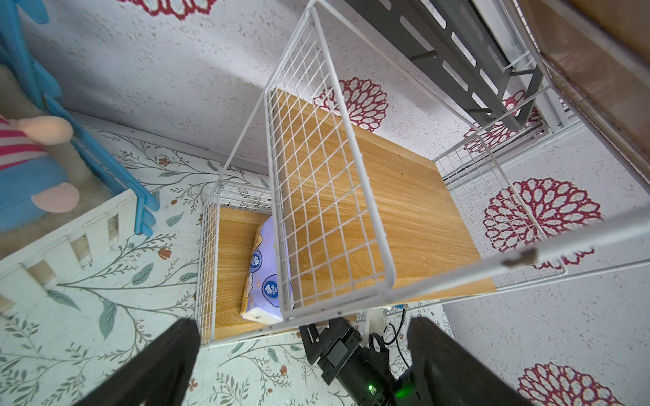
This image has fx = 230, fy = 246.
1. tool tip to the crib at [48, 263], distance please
Distance is 26.3 cm.
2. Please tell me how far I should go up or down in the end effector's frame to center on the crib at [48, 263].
Go 5.3 cm down.
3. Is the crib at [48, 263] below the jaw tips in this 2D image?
No.
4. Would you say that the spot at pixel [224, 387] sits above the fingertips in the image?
No.
